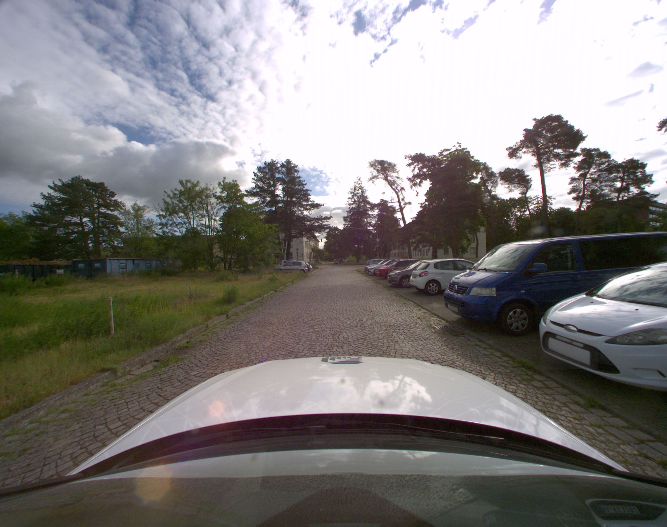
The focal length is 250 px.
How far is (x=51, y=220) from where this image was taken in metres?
42.1

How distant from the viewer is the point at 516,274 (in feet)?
16.4

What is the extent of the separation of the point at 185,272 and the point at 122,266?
4.98m

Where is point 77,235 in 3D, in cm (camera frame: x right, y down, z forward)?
(-4492, -453, 4304)

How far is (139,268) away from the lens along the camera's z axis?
22.8 metres

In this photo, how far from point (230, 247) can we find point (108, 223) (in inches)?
1636

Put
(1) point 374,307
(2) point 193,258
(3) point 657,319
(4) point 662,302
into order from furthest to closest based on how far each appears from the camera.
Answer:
1. (2) point 193,258
2. (1) point 374,307
3. (4) point 662,302
4. (3) point 657,319

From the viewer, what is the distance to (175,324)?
518 centimetres

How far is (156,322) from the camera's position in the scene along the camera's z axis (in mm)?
4847

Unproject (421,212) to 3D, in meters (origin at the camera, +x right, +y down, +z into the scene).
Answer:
(10.19, -5.93, 30.35)

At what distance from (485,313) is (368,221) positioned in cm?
6986

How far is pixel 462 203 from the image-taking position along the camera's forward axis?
26553 millimetres

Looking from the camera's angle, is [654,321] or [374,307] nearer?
[654,321]

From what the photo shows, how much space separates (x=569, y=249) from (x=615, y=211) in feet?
208

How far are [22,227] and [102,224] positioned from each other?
16.7 m

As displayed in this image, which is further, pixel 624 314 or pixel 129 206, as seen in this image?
pixel 129 206

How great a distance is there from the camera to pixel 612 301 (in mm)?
3330

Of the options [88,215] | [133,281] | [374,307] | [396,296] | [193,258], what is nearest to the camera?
[374,307]

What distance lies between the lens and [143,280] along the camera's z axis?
1924 cm

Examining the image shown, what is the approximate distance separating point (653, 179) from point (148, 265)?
70.3 m

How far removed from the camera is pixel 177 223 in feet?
89.6

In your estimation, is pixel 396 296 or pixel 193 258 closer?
pixel 396 296

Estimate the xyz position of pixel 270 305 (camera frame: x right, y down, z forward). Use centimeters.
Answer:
(-238, 152, 874)
